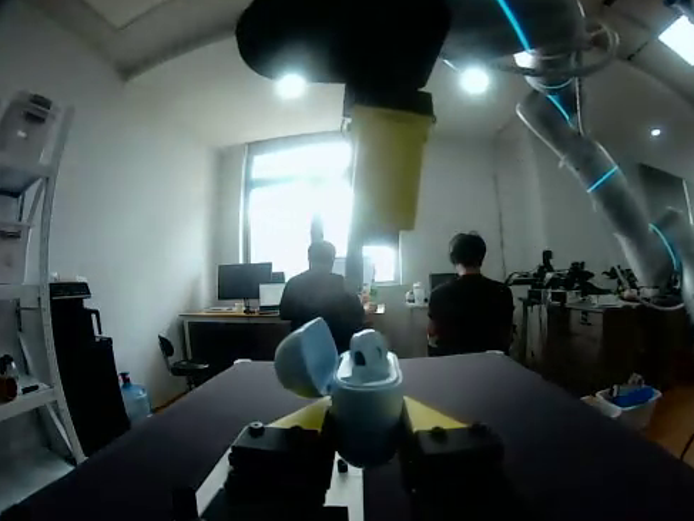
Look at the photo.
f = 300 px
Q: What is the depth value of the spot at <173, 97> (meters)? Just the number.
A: 1.92
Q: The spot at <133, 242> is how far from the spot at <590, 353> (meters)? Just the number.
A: 3.14
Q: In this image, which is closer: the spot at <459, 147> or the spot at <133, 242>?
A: spot at <133, 242>
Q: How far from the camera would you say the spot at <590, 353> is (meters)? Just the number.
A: 1.25
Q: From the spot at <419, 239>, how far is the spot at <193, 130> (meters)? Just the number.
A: 2.50
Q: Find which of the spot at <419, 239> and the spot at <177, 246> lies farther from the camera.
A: spot at <419, 239>
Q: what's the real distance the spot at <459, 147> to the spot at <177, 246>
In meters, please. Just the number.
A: 2.95
